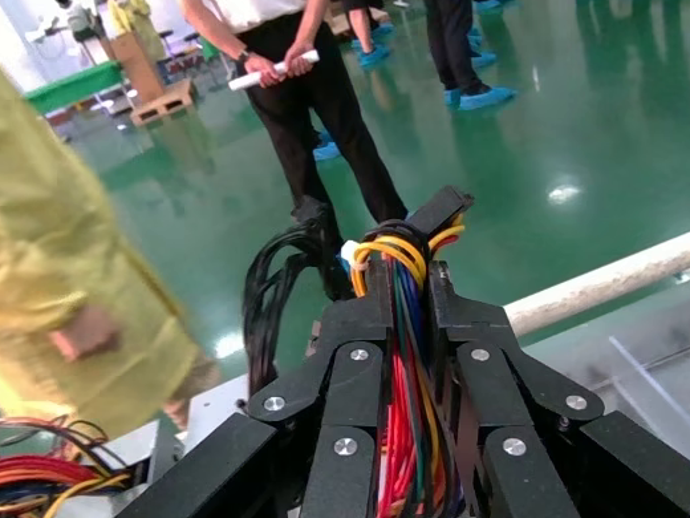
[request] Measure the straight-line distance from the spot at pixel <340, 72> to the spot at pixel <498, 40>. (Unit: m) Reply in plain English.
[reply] Measured point to point, the spot at pixel <340, 72> and the spot at pixel <498, 40> are 2.96 m apart.
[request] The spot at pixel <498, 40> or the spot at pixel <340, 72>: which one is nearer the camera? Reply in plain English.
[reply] Of the spot at pixel <498, 40> and the spot at pixel <340, 72>, the one in front from the camera's view is the spot at pixel <340, 72>.
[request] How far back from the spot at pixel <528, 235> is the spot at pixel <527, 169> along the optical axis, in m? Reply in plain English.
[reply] Compared with the spot at pixel <528, 235>, the spot at pixel <527, 169> is farther from the lens by 0.44 m.
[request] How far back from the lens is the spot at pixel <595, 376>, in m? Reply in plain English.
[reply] The image puts the spot at pixel <595, 376> at a depth of 0.45 m.
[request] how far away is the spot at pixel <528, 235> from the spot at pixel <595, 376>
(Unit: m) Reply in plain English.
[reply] The straight-line distance between the spot at pixel <595, 376> and the spot at pixel <528, 235> is 1.83 m.
